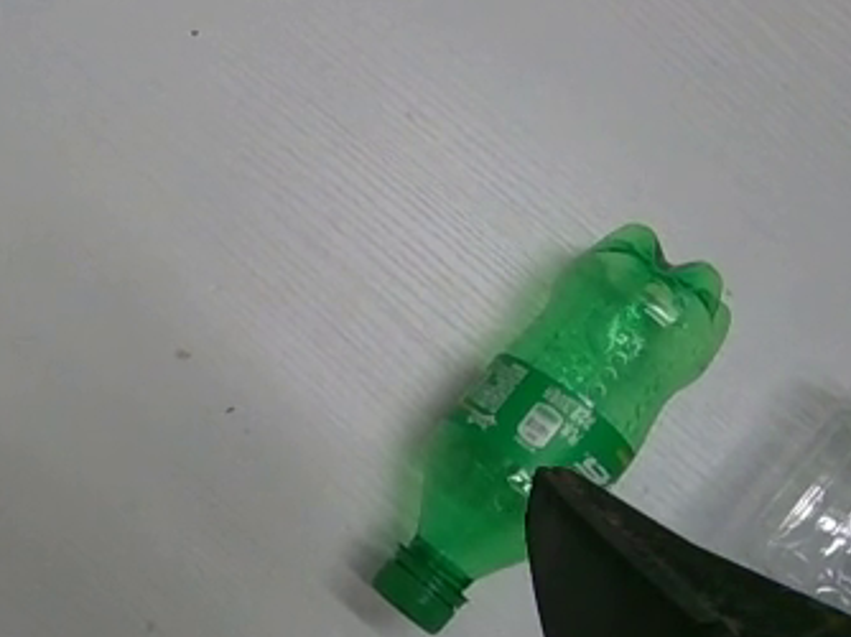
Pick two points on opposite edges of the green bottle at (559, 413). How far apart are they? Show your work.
Physical span: about 15.3 cm
Opposite edges: (402, 610), (678, 266)
Span in pixels = sqrt((678 - 402)^2 + (610 - 266)^2) = 441 px
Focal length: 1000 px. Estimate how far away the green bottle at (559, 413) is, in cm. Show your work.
Depth = focal length * physical span / span in pixels = 1000 * 15.3 / 441 = 34.7 cm
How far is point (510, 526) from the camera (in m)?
0.34
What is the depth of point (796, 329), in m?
0.40
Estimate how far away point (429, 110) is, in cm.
39.2
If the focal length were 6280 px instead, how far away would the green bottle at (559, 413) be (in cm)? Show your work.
Depth = focal length * physical span / span in pixels = 6280 * 15.3 / 441 = 217.9 cm
